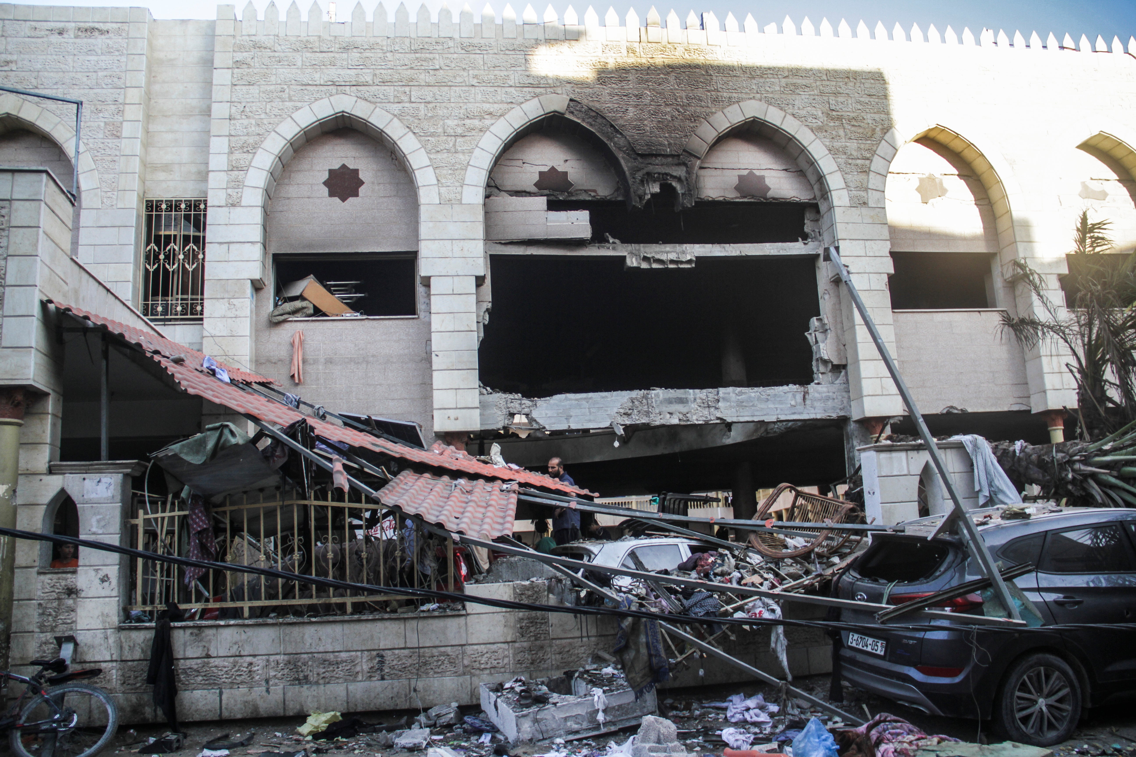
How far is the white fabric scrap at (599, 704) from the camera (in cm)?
614.8
